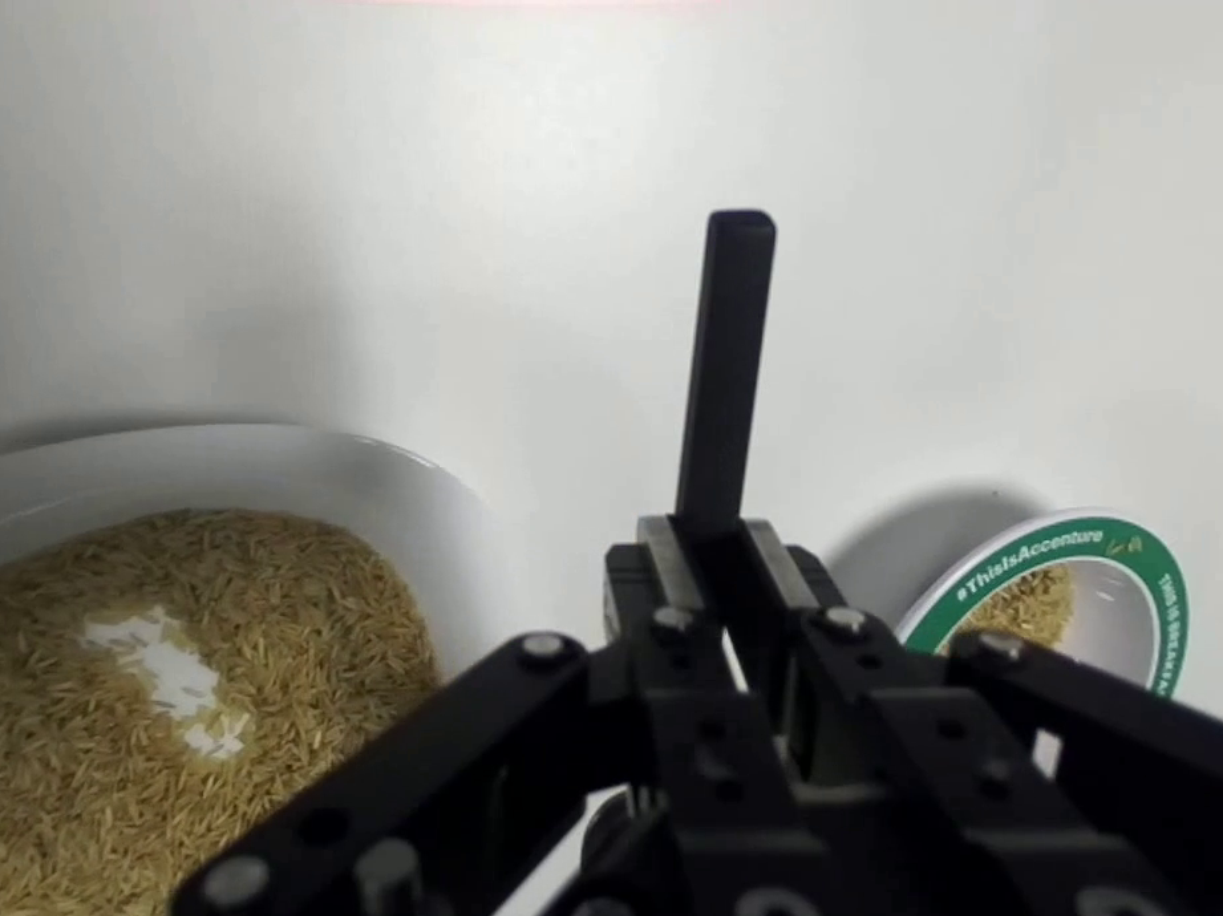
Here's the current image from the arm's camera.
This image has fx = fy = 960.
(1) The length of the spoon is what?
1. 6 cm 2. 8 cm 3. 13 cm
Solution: 1.
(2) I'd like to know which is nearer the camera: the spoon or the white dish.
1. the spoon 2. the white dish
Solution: 1.
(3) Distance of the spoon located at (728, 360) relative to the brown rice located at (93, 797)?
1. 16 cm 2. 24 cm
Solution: 2.
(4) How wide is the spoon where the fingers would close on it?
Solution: 1 cm.
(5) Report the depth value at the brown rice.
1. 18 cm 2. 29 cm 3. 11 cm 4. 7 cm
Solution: 2.
